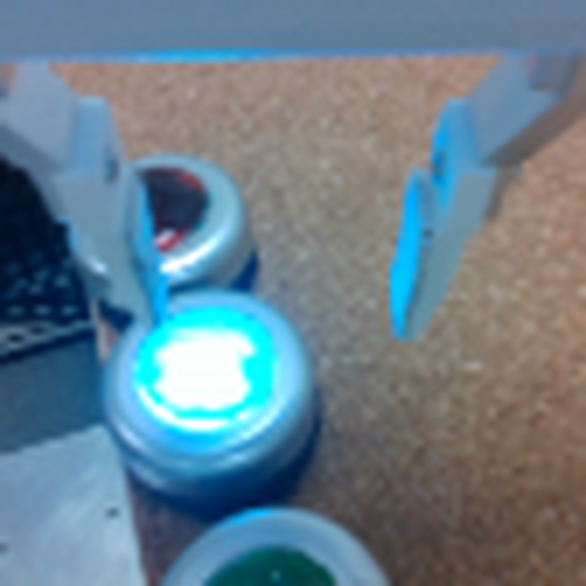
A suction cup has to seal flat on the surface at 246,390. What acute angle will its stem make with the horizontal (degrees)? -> Approx. 72 deg
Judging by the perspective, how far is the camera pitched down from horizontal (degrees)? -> Approx. 53 deg
